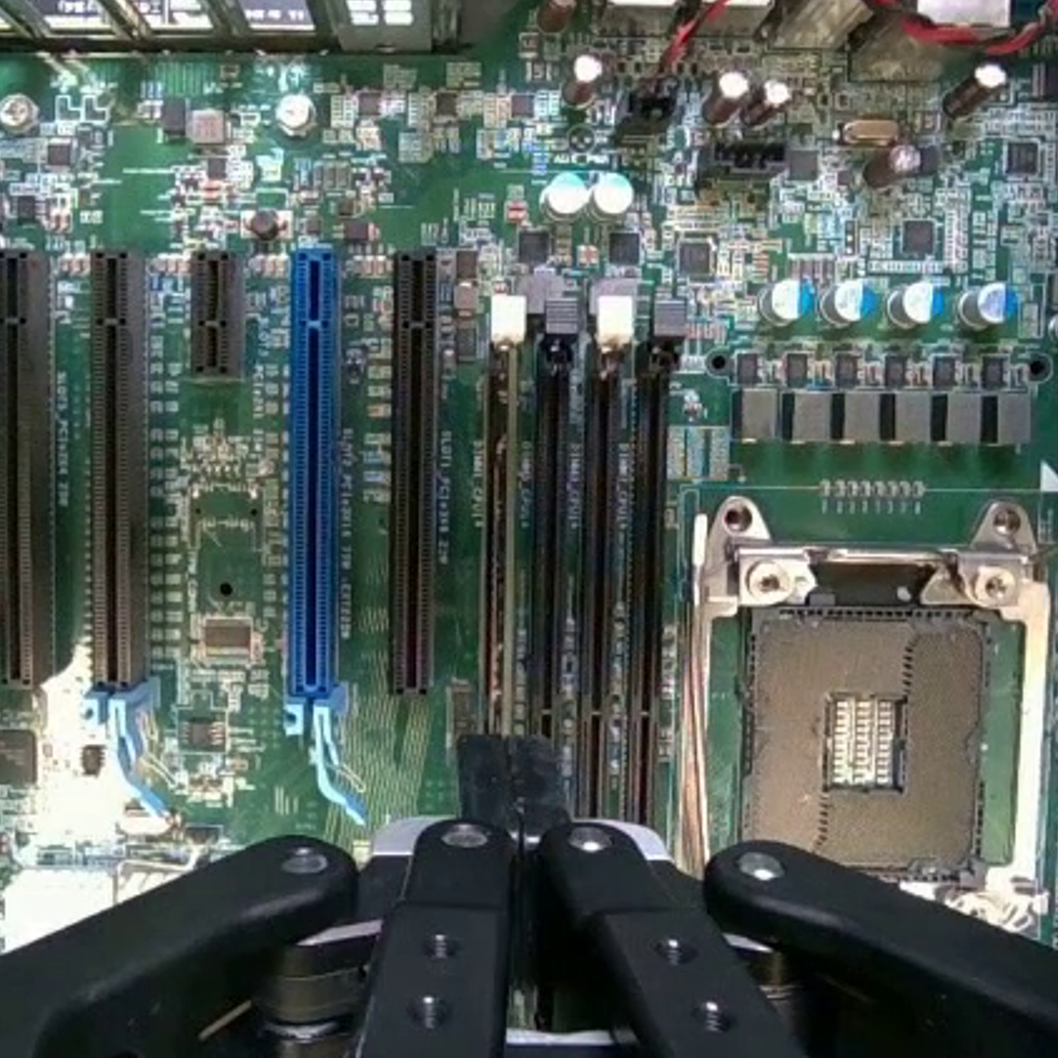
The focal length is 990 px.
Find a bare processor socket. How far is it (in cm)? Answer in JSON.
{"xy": [866, 728], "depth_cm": 20.5}
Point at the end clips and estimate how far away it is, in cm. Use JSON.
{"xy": [507, 322], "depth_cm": 18.1}
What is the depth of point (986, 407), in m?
0.197
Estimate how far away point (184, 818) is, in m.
0.210
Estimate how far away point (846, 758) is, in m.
0.206
